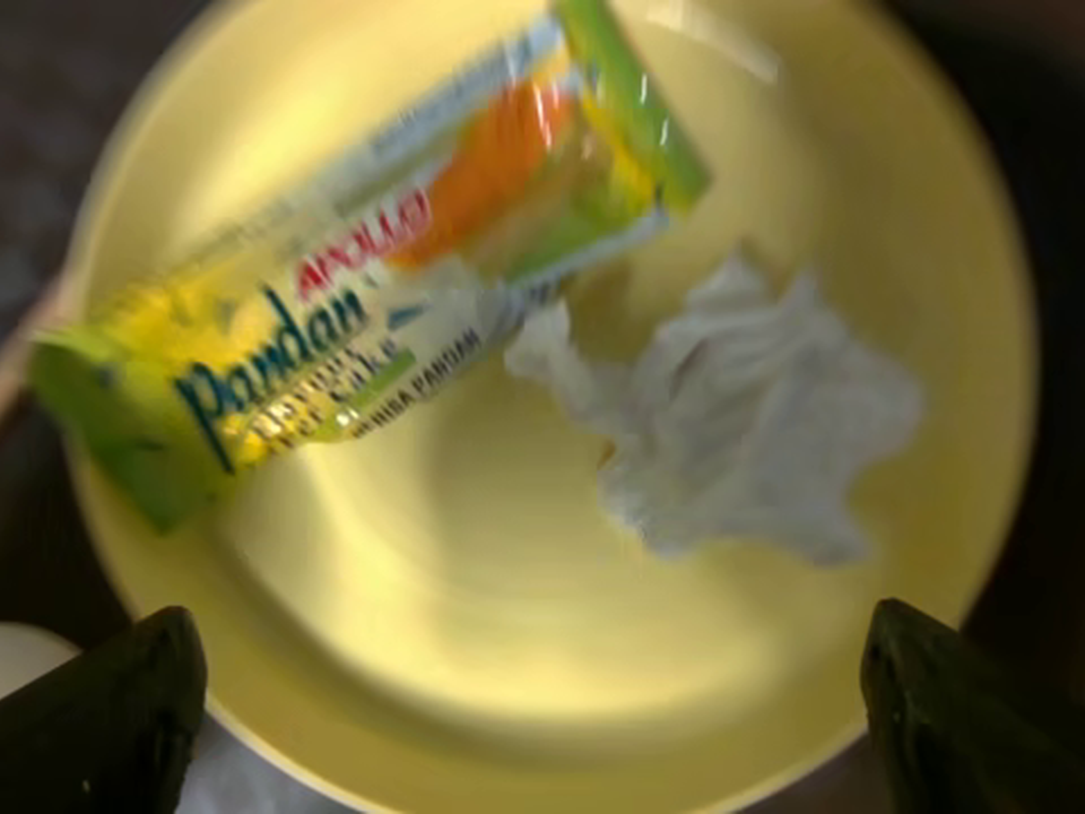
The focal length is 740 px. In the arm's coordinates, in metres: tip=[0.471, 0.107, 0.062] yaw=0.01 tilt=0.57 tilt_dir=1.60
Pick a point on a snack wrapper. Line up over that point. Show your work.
Snack wrapper: pixel (276, 347)
Where the gripper would land: (521, 609)
Error right in the image ≈ -0.048 m
Error up in the image ≈ 0.052 m
Image right, in the arm's axes = (cos(yaw), sin(yaw)) = (cos(0.01), sin(0.01)) = (1.000, 0.010)
Image up, in the arm's axes = (-sin(yaw), cos(yaw)) = (-0.010, 1.000)
Move = error right × image right + error up × image up = -0.048 × (1.000, 0.010) + 0.052 × (-0.010, 1.000) = (-0.049, 0.052) m
Goal = tip + move = (0.471, 0.107) + (-0.049, 0.052) = (0.422, 0.159) m
Length of the move = √((-0.049)² + 0.052²) = 0.071 m
Lined up before the move (within 0.02 m)? 0.071 ≥ 0.02, so no
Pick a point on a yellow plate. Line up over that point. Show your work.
Yellow plate: pixel (471, 663)
Where the gripper would land: (521, 609)
Error right in the image ≈ -0.011 m
Error up in the image ≈ -0.011 m
Image right, in the arm's axes = (cos(yaw), sin(yaw)) = (cos(0.01), sin(0.01)) = (1.000, 0.010)
Image up, in the arm's axes = (-sin(yaw), cos(yaw)) = (-0.010, 1.000)
Move = error right × image right + error up × image up = -0.011 × (1.000, 0.010) + (-0.011) × (-0.010, 1.000) = (-0.011, -0.011) m
Goal = tip + move = (0.471, 0.107) + (-0.011, -0.011) = (0.460, 0.096) m
Length of the move = √((-0.011)² + (-0.011)²) = 0.016 m
Lined up before the move (within 0.02 m)? 0.016 < 0.02, so yes
